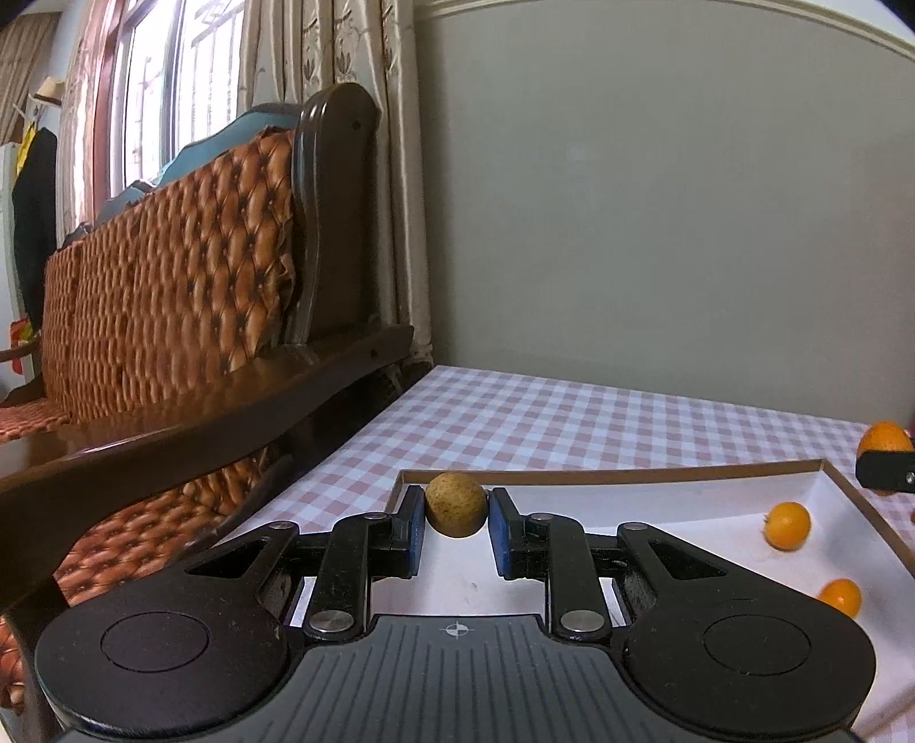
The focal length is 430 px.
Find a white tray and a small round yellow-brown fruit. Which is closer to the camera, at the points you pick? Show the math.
White tray: pixel (716, 509), depth ~ 25.0 cm
Small round yellow-brown fruit: pixel (456, 499), depth ~ 13.4 cm
Comparison: 13.4 < 25.0
Answer: small round yellow-brown fruit
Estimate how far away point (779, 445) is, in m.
0.343
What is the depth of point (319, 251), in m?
0.447
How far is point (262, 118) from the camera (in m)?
0.484
